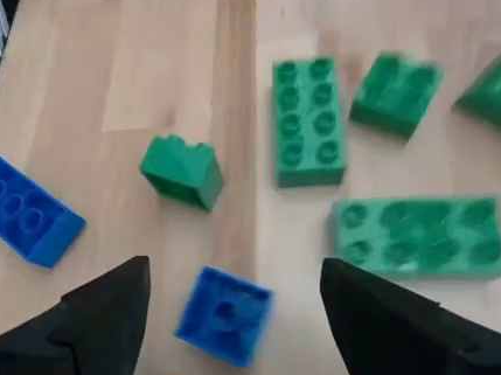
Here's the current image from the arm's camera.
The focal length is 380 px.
Question: Should the TCP slide left or right to align with the blue block at (x=30, y=220)?
Answer: left

Question: The blue block at (x=30, y=220) — depth?
Answer: 19.2 cm

Question: Robot, how far are your fingertips from the green studded block at (x=409, y=238)?
Answer: 8.3 cm

